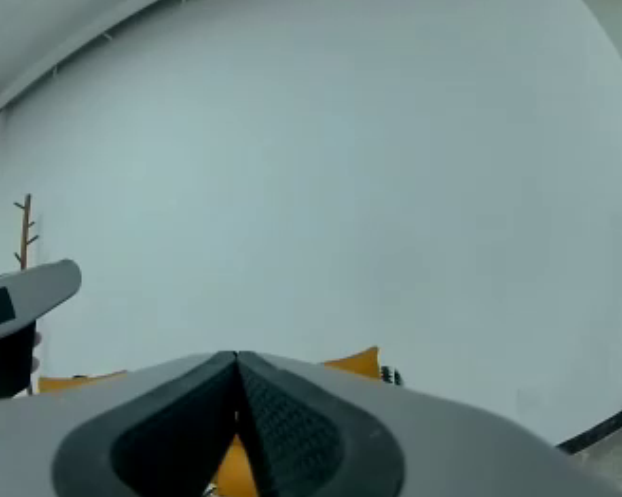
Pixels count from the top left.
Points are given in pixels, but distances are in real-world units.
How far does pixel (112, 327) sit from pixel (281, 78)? roughly 141.6 cm
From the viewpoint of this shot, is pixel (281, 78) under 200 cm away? yep
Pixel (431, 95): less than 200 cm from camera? yep
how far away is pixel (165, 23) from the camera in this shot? roughly 119.8 cm
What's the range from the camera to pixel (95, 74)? roughly 124.9 cm
